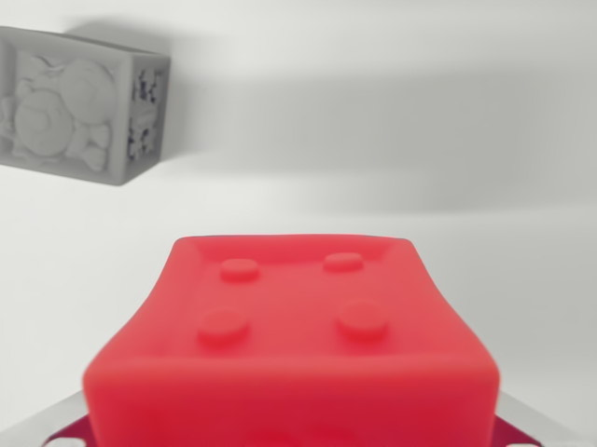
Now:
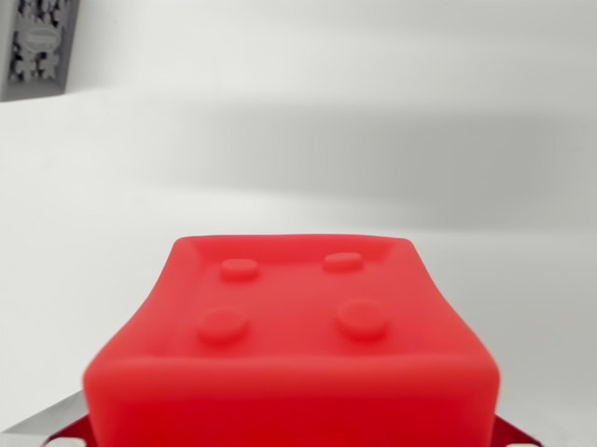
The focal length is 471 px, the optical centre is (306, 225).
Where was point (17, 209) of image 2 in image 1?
[118, 273]
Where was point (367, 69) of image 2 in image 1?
[448, 109]
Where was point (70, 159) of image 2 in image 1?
[166, 221]
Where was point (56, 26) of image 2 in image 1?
[154, 102]
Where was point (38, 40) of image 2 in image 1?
[143, 120]
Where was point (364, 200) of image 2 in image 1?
[451, 234]
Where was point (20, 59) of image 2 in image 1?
[132, 141]
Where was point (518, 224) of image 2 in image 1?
out of view
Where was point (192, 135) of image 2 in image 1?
[281, 188]
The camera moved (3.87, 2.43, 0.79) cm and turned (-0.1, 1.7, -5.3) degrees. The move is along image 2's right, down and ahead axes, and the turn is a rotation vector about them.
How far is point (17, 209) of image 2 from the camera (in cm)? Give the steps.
Same point in image 1: (118, 273)
Lens distortion: small
Corrected for the turn = (118, 273) rotated by (0.1, -1.7, 5.3) degrees = (98, 254)
Parallax in x = 98 - 17 = 81 px
Pixels from centre = 98 - 306 = -208 px
Depth = (focal length × move right - pixels from centre × move ahead) / parallax = (471 × 3.87 - (-208) × 0.79) / 81 = (1822.77 - (-164.32)) / 81 = 1987.09 / 81 = 24.5 cm
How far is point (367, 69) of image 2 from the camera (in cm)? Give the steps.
Same point in image 1: (448, 109)
Lens distortion: small
Corrected for the turn = (448, 109) rotated by (0.1, -1.7, 5.3) degrees = (443, 122)
Parallax in x = 443 - 367 = 76 px
Pixels from centre = 443 - 306 = 137 px
Depth = (focal length × move right - pixels from centre × move ahead) / parallax = (471 × 3.87 - 137 × 0.79) / 76 = (1822.77 - 108.23) / 76 = 1714.54 / 76 = 22.6 cm
